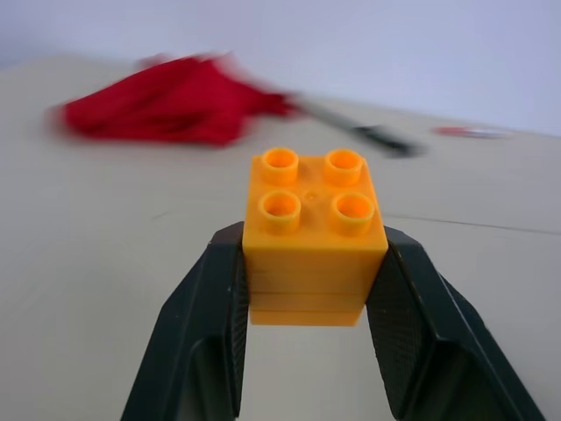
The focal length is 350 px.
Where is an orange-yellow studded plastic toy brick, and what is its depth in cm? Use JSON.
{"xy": [314, 236], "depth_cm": 7.6}
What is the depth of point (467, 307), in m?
0.063
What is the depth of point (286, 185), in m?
0.086
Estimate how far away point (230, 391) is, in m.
0.065
